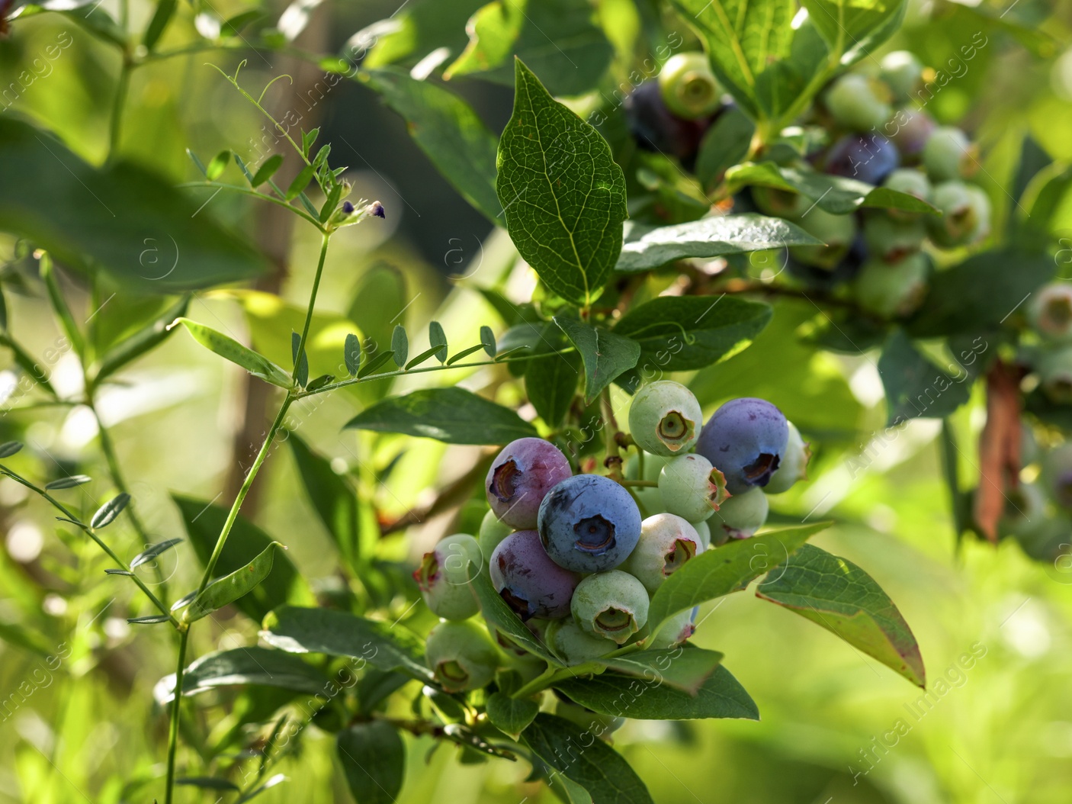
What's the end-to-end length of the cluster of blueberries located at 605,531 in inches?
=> 2.4 inches
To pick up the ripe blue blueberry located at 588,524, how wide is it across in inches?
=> 0.5 inches
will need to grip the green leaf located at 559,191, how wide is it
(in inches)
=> 0.7 inches
